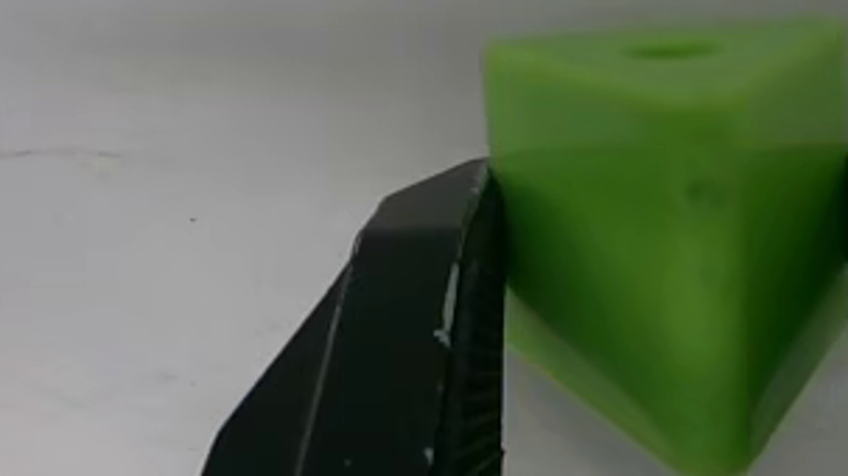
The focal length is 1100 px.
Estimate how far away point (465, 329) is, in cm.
6.9
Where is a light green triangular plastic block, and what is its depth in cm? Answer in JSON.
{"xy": [667, 228], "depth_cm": 8.0}
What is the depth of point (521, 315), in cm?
9.6
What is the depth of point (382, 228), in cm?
7.8
